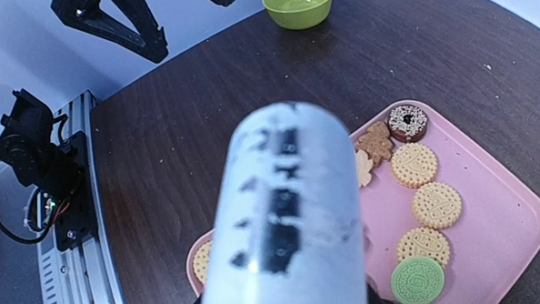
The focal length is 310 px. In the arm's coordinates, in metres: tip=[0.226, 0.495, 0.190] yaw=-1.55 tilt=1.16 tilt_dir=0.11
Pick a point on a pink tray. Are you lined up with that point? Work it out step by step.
Pink tray: pixel (500, 233)
Where the gripper would land if lowered straight down: (288, 285)
Offset right in the picture ≈ 0.168 m
Offset up in the picture ≈ 0.051 m
Picture right, in the arm's axes = (cos(yaw), sin(yaw)) = (cos(-1.55), sin(-1.55)) = (0.021, -1.000)
Picture up, in the arm's axes = (-sin(yaw), cos(yaw)) = (1.000, 0.021)
Move = offset right · picture right + offset up · picture up = 0.168 · (0.021, -1.000) + 0.051 · (1.000, 0.021) = (0.055, -0.167) m
Goal = tip + move = (0.226, 0.495) + (0.055, -0.167) = (0.281, 0.328) m
Length of the move = √(0.055² + (-0.167)²) = 0.176 m
Lined up (within 0.02 m)? 0.176 ≥ 0.02, so no
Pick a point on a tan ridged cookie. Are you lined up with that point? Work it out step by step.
Tan ridged cookie: pixel (415, 163)
Where the gripper would land if lowered straight down: (288, 285)
Offset right in the picture ≈ 0.098 m
Offset up in the picture ≈ 0.135 m
Picture right, in the arm's axes = (cos(yaw), sin(yaw)) = (cos(-1.55), sin(-1.55)) = (0.021, -1.000)
Picture up, in the arm's axes = (-sin(yaw), cos(yaw)) = (1.000, 0.021)
Move = offset right · picture right + offset up · picture up = 0.098 · (0.021, -1.000) + 0.135 · (1.000, 0.021) = (0.137, -0.095) m
Goal = tip + move = (0.226, 0.495) + (0.137, -0.095) = (0.363, 0.400) m
Length of the move = √(0.137² + (-0.095)²) = 0.167 m
Lined up (within 0.02 m)? 0.167 ≥ 0.02, so no
